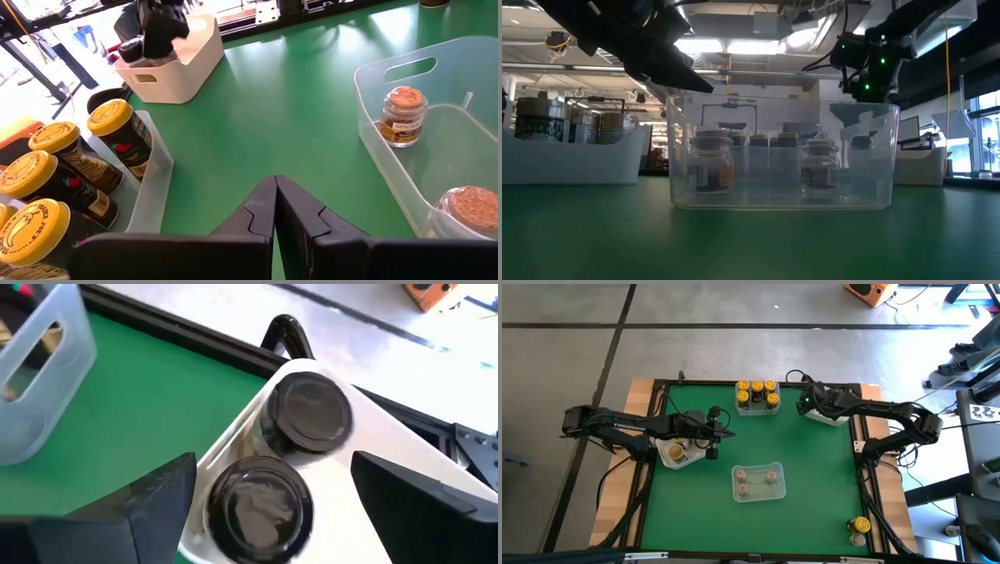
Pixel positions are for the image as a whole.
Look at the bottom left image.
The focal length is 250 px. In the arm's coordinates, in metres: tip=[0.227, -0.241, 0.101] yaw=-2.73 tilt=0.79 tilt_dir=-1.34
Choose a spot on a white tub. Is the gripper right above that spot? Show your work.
White tub: pixel (342, 508)
Where the gripper would land: (267, 472)
Gap right in the picture: about 0.095 m
Gap up in the picture: about -0.005 m
Picture right, in the arm's axes = (cos(yaw), sin(yaw)) = (cos(-2.73), sin(-2.73)) = (-0.916, -0.400)
Picture up, in the arm's axes = (-sin(yaw), cos(yaw)) = (0.400, -0.916)
Move = gap right * picture right + gap up * picture up = 0.095 * (-0.916, -0.400) + (-0.005) * (0.400, -0.916) = (-0.089, -0.033) m
New position = tip + move = (0.227, -0.241) + (-0.089, -0.033) = (0.138, -0.274) m
Distance to move = sqrt((-0.089)^2 + (-0.033)^2) = 0.095 m
Lined up (within 0.02 m)? 0.095 >= 0.02, so no
